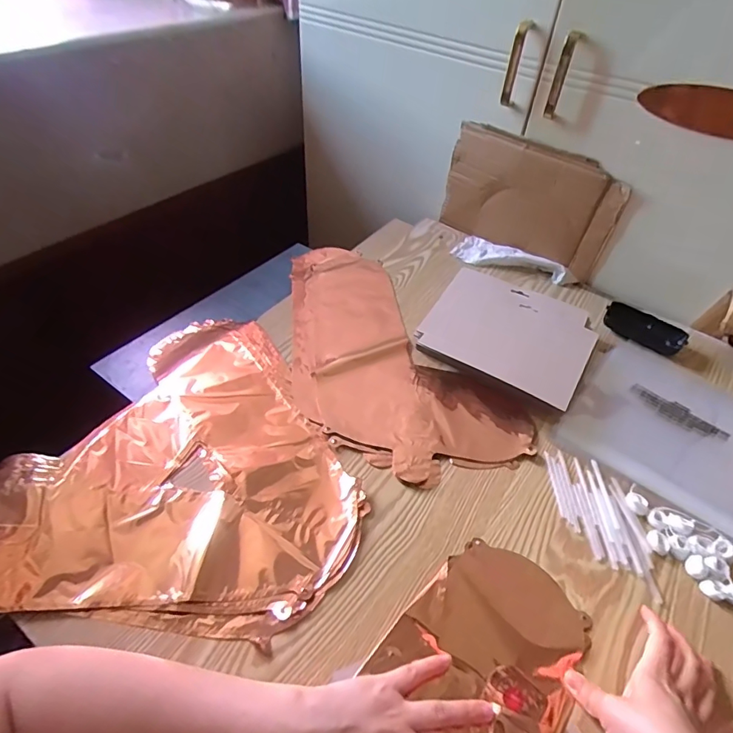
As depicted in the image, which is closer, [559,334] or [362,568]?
[362,568]

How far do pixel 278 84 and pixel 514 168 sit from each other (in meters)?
0.890

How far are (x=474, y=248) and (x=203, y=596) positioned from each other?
0.674 metres

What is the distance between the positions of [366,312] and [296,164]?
0.562 metres

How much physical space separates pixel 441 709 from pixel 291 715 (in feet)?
0.379

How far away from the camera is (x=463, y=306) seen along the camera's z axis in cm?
65.9

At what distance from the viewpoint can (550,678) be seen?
381mm

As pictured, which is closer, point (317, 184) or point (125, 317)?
point (125, 317)

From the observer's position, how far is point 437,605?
1.354 ft

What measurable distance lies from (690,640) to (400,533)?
0.269 m

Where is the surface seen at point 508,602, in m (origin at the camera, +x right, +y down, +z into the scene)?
(0.126, 0.210, 0.413)

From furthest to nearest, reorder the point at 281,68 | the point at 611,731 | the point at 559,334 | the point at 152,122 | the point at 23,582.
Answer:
1. the point at 281,68
2. the point at 152,122
3. the point at 559,334
4. the point at 23,582
5. the point at 611,731

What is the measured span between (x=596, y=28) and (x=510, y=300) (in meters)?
0.847

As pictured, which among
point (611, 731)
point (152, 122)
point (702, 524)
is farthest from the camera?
point (152, 122)

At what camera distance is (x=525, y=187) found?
0.752m

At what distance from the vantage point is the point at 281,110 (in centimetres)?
138.6

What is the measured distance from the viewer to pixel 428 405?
0.576 meters

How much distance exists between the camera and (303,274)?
2.520 feet

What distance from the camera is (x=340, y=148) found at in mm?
1069

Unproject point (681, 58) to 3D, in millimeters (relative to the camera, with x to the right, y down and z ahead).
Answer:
(731, -716, 1081)

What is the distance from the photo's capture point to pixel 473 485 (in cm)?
50.7

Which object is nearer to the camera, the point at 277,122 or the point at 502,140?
the point at 502,140

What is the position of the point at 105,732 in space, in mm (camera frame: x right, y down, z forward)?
(-165, 233, 295)
